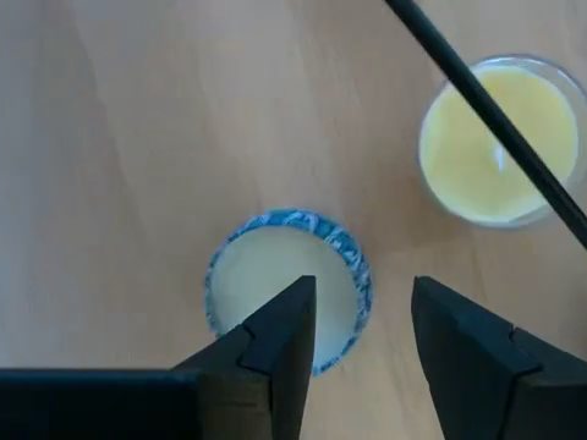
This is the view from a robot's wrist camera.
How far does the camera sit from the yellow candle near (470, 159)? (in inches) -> 4.5 inches
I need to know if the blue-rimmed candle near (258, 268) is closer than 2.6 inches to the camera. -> nope
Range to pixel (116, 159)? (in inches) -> 7.1 inches
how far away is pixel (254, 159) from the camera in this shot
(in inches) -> 6.6 inches
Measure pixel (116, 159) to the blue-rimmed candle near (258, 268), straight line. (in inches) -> 3.4 inches
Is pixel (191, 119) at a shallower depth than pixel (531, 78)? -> nope
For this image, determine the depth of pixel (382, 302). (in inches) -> 6.4 inches
